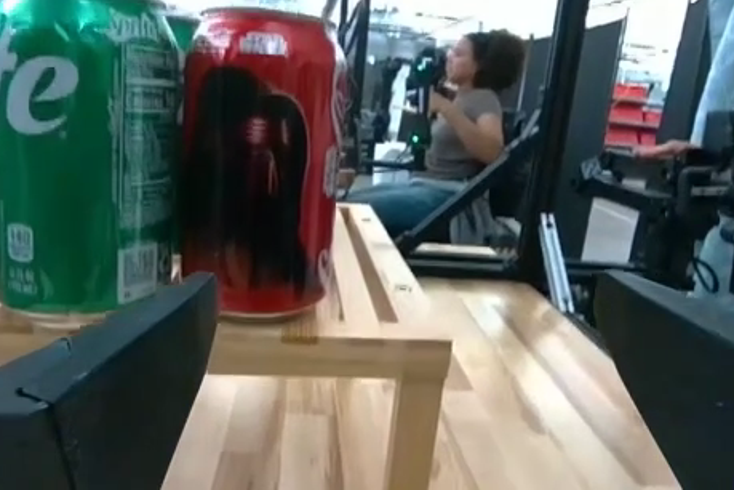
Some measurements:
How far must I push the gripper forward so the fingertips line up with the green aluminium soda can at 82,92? 7.5 centimetres
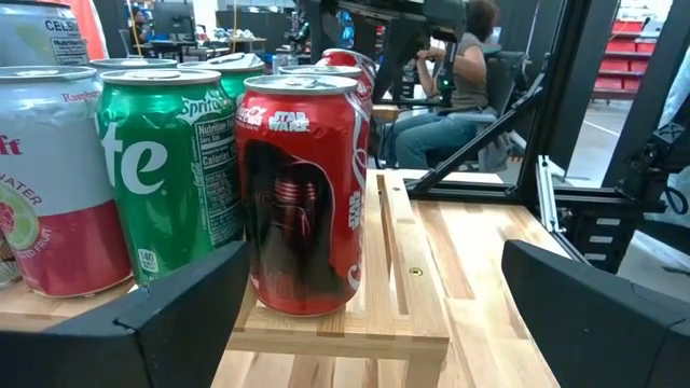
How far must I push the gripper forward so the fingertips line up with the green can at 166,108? 5.7 centimetres
